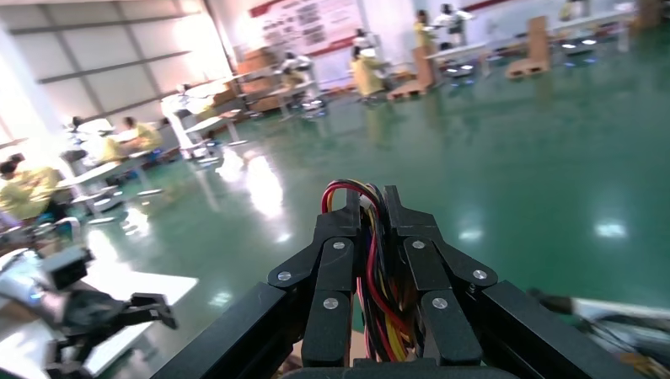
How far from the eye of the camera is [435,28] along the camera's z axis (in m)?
5.969

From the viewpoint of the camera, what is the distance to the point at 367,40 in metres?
6.630

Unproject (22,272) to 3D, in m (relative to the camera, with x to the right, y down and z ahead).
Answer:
(-0.541, 0.144, 0.647)

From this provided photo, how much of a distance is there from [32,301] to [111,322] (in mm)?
197

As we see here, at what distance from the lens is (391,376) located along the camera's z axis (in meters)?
0.065

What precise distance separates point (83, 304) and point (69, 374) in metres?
0.120

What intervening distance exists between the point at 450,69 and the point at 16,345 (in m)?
6.210

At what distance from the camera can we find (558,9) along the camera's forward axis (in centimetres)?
523.4

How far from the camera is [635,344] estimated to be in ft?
1.388

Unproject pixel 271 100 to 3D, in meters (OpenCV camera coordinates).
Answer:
(-1.357, -1.913, 7.990)

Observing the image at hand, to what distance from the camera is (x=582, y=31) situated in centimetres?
518.8

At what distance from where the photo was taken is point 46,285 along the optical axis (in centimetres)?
58.1

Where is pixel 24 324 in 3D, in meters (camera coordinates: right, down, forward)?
(-1.498, 0.654, 1.800)

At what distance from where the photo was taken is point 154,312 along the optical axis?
0.534 metres

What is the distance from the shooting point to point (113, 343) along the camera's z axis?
56.34 inches

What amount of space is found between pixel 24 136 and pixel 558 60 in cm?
761.6
